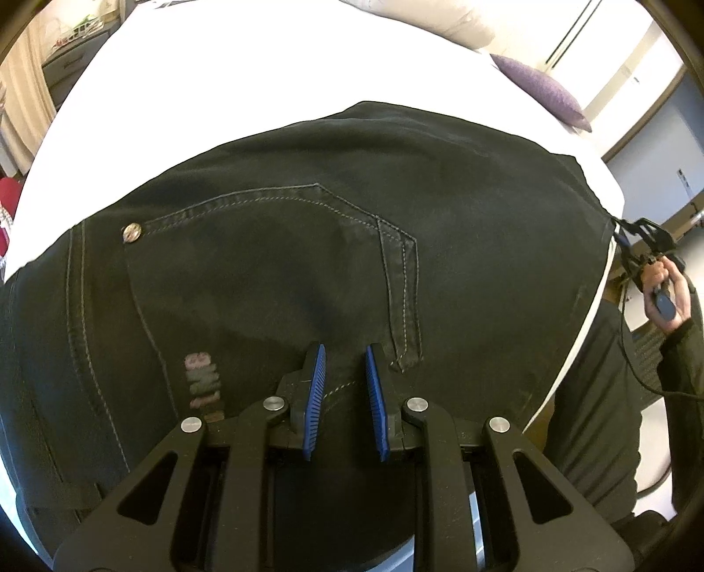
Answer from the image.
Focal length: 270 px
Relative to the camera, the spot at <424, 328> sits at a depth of 15.8 cm.
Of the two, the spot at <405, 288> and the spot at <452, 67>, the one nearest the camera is the spot at <405, 288>.
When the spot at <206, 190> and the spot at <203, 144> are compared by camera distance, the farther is the spot at <203, 144>.
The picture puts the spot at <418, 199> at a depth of 19.6 cm.
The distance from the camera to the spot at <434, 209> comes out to 19.6 cm.
